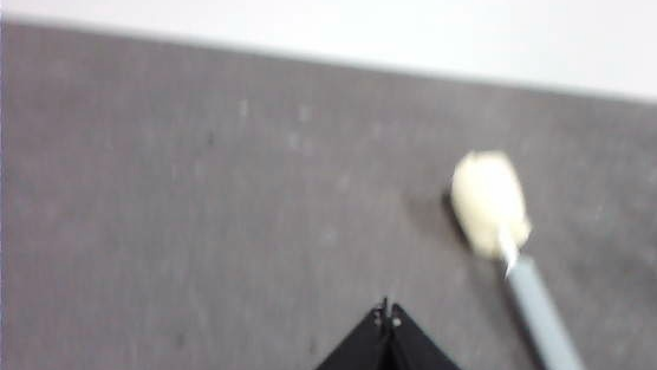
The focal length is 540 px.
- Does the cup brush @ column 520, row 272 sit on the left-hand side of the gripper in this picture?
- no
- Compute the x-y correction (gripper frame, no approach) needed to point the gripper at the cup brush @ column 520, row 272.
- You'd move 95 mm right and 102 mm down.
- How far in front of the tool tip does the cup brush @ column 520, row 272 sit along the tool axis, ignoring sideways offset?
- Roughly 229 mm ahead of the tips.
